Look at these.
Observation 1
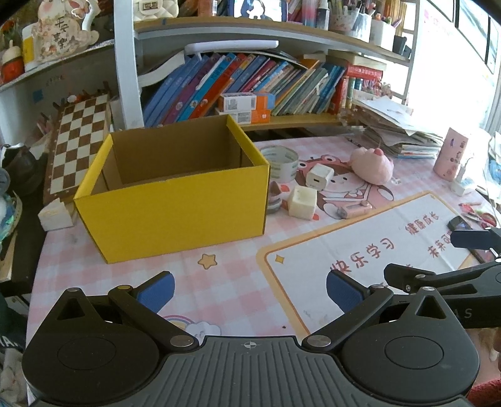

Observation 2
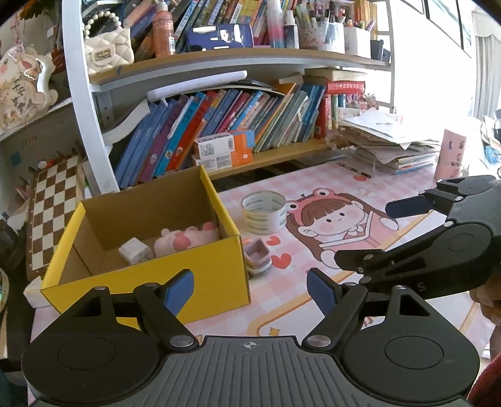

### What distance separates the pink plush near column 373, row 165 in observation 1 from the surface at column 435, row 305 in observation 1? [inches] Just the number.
17

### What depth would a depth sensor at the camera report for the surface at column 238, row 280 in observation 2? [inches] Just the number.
10

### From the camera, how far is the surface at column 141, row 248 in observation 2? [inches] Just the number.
14

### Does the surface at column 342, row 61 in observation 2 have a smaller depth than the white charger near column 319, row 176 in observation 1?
nope

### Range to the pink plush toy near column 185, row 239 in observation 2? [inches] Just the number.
11

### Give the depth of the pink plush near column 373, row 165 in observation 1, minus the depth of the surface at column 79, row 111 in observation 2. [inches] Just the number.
4

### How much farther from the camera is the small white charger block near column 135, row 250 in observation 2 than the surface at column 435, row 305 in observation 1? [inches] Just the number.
11

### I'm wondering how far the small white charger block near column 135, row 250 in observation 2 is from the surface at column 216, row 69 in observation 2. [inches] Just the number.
23

